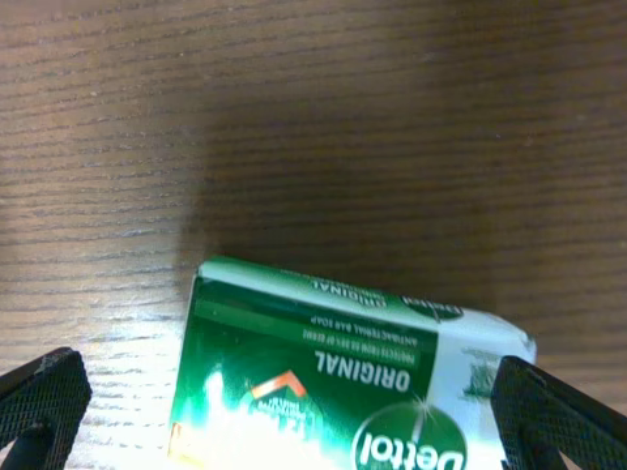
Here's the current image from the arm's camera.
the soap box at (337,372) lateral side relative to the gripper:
right
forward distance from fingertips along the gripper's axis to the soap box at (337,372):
0.006 m
